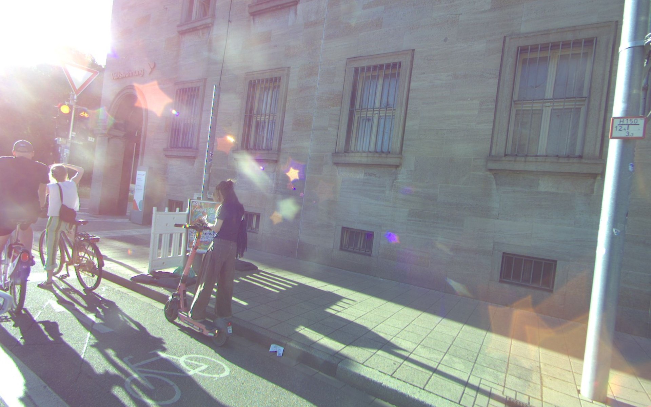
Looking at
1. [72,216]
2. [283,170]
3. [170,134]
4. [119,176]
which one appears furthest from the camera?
[119,176]

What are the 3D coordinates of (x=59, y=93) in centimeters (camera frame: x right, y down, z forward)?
(-2770, -1186, 3463)

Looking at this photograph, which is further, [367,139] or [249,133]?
[249,133]

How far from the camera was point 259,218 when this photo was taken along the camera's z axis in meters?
9.26

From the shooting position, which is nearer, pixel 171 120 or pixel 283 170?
pixel 283 170

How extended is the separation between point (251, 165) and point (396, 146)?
4219 millimetres

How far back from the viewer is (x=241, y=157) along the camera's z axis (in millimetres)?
9429

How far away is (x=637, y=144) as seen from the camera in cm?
308

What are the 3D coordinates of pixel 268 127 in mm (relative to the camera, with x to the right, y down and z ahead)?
(-1585, -2219, 9098)

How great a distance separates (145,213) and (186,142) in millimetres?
2709

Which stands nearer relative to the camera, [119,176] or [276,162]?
[276,162]

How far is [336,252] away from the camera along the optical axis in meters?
7.80

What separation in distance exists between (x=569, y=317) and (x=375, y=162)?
437 centimetres

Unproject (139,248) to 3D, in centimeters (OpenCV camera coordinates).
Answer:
(-447, 82, 795)

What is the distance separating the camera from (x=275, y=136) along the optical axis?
8.89m

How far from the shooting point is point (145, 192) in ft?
37.0

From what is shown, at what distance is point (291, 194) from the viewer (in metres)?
8.58

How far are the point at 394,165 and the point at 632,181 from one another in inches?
170

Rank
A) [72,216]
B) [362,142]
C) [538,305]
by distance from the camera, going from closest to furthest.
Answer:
[72,216] < [538,305] < [362,142]

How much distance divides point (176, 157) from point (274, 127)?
411cm

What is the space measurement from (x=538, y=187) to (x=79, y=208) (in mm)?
7379

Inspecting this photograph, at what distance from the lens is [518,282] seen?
237 inches

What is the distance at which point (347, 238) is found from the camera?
26.3ft
